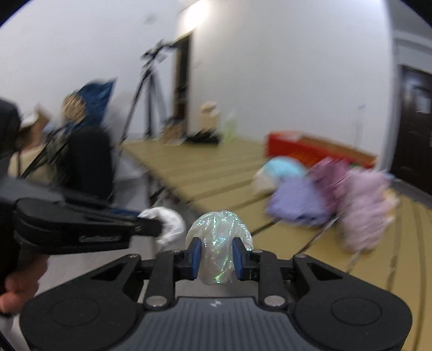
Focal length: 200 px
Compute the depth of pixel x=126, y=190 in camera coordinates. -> Around 150.0 cm
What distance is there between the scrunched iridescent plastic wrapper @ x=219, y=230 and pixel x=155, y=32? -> Around 169.2 cm
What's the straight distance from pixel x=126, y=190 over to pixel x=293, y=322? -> Around 163.3 cm
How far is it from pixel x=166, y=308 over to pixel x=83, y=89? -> Around 137.8 cm
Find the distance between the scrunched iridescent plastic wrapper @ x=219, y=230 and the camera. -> Around 14.2 cm
